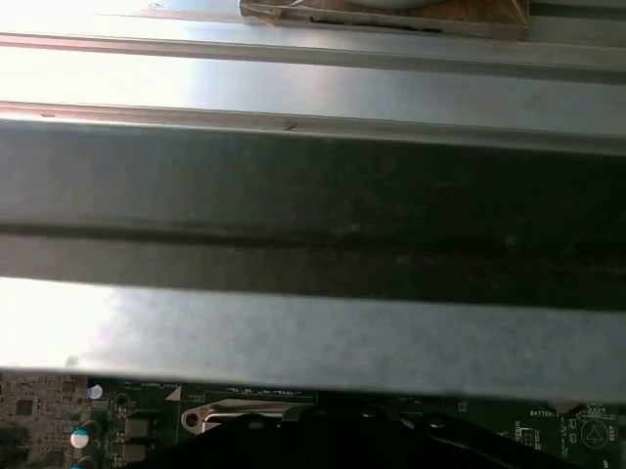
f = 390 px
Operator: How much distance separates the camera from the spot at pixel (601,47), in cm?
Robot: Around 21.7 cm.
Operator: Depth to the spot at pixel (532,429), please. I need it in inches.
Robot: Maybe 6.7 in.
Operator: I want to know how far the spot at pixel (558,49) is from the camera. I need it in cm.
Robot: Somewhere near 21.6 cm.
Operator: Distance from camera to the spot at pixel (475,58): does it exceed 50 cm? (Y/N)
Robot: N
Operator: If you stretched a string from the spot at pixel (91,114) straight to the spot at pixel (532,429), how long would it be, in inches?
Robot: Straight line: 10.6 in.
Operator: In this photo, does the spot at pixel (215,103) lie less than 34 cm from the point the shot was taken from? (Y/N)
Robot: Y
